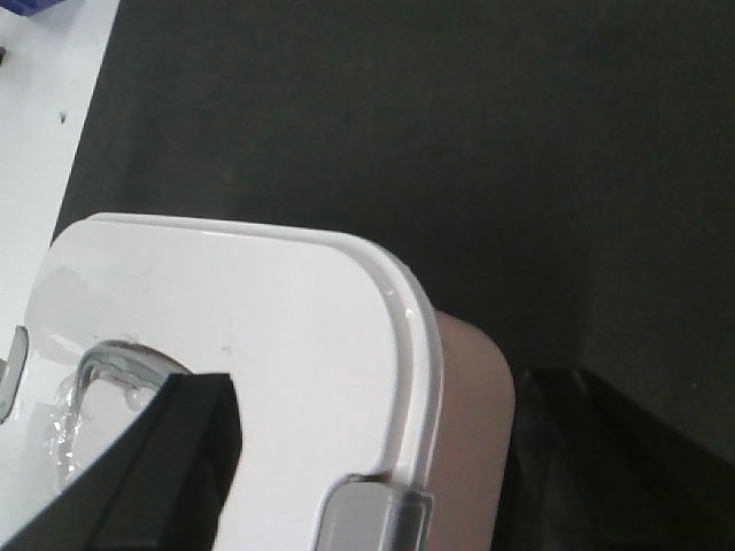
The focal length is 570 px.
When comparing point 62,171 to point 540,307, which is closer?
point 540,307

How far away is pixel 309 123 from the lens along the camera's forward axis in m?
0.494

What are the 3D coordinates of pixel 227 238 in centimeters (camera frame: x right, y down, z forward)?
(-6.9, -0.9, 27.9)

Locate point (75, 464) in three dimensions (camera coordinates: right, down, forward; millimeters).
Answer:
(-163, 116, 320)

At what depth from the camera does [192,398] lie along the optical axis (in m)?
0.095

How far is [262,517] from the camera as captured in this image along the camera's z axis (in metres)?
0.223

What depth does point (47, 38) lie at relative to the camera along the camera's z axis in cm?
78.6

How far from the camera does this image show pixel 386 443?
19.4cm

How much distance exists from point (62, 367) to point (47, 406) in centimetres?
2.7

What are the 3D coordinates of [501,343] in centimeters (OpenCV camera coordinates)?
(7.9, 5.2, 33.9)

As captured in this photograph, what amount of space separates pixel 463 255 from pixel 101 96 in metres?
0.602

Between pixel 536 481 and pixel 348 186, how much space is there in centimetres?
36.7

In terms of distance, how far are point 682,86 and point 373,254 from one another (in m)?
0.215

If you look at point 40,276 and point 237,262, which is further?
point 40,276

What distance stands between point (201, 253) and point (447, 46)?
0.828 ft

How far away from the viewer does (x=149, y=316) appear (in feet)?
0.997

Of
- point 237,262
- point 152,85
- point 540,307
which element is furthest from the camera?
point 152,85

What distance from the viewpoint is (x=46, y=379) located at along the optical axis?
1.183ft

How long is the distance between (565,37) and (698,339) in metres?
0.207

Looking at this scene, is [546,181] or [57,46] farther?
[57,46]

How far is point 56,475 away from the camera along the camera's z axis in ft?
1.085

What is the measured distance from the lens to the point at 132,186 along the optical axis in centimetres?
64.5

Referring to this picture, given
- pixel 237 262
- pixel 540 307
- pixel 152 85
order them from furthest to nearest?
pixel 152 85
pixel 540 307
pixel 237 262
